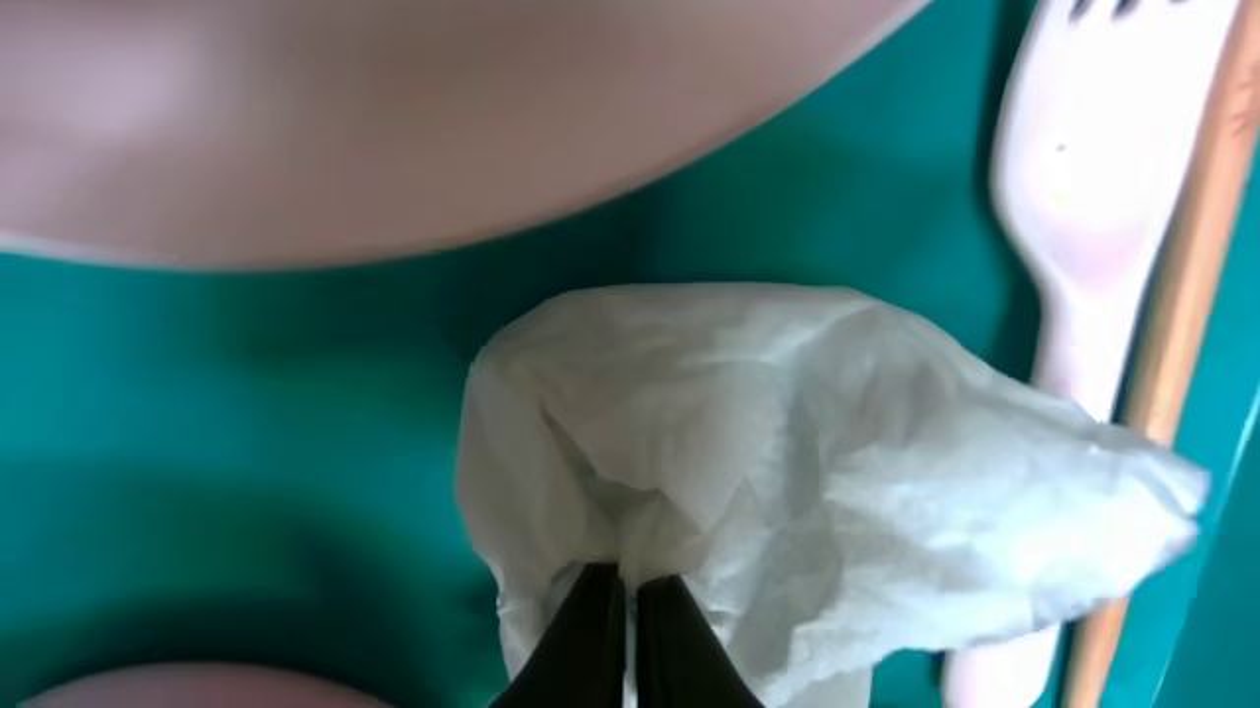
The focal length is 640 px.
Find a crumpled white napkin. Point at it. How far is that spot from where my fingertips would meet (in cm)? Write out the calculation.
Where the fingertips would meet: pixel (625, 581), depth ≈ 9.5 cm
Crumpled white napkin: pixel (790, 472), depth ≈ 9.6 cm
Ahead = object depth - fingertip depth = 9.6 - 9.5 = 0.1 cm
Right of the fingertips ≈ 2.5 cm
Down from the fingertips ≈ -1.6 cm
Distance = √(ahead² + right² + down²) = √(0.1² + 2.5² + (-1.6)²) = 3.0 cm
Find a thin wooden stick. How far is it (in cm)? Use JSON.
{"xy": [1192, 256], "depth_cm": 8.8}
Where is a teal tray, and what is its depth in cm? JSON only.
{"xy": [235, 433], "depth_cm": 9.6}
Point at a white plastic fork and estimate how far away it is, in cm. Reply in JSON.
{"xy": [1103, 177], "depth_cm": 8.1}
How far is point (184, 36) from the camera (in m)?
0.062
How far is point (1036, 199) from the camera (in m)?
0.082
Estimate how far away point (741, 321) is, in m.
0.088
